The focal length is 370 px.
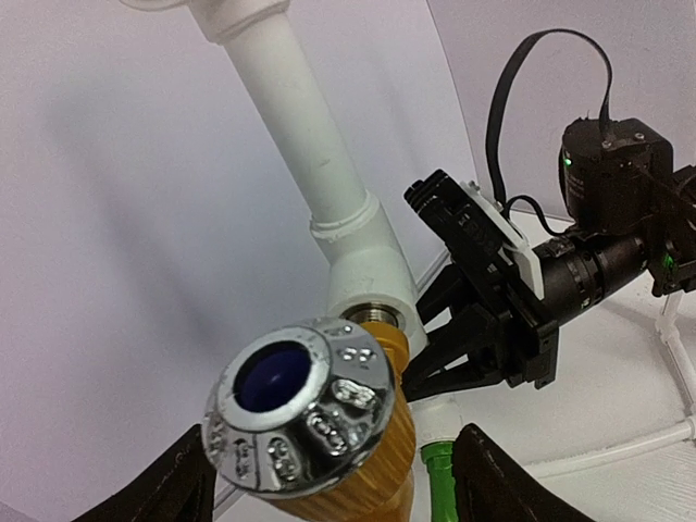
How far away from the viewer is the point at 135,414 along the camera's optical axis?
458 millimetres

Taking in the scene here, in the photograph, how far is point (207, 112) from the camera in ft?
1.452

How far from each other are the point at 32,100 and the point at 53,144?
6.1cm

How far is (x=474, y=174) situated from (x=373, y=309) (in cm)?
80.7

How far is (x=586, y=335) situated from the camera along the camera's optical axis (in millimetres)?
521

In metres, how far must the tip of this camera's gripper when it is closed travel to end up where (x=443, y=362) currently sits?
0.137

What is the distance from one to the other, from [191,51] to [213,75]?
0.148ft

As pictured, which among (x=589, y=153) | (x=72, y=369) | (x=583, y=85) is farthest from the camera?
(x=583, y=85)

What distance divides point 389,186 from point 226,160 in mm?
325

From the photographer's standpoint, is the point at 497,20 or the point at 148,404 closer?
the point at 148,404

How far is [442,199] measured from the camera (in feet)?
0.620

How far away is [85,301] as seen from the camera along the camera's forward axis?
0.391 metres

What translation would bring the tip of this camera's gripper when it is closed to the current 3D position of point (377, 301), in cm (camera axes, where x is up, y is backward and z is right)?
(3.0, -7.9, 1.8)

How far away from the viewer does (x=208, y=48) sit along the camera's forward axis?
1.372ft

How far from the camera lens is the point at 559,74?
551 millimetres

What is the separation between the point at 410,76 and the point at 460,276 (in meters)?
0.558

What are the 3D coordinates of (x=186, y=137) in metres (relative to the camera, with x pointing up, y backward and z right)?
(0.150, -0.434, -0.196)

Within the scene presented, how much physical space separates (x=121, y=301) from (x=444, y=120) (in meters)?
0.704

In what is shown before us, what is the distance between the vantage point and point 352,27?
551 millimetres

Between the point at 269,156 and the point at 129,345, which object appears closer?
the point at 129,345

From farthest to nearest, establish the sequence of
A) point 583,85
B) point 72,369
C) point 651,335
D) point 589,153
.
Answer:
1. point 583,85
2. point 651,335
3. point 72,369
4. point 589,153

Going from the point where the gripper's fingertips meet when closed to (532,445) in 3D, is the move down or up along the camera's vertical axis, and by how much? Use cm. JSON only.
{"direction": "down", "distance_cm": 22.4}

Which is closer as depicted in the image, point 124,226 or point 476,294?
point 476,294

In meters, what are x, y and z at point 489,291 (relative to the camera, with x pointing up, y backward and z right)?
(-0.022, -0.208, 0.090)

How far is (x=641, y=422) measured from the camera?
0.373m

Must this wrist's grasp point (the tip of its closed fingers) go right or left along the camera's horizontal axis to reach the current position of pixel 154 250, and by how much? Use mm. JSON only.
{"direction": "left", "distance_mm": 239}

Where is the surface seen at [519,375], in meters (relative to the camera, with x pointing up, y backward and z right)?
(-0.079, -0.215, 0.118)
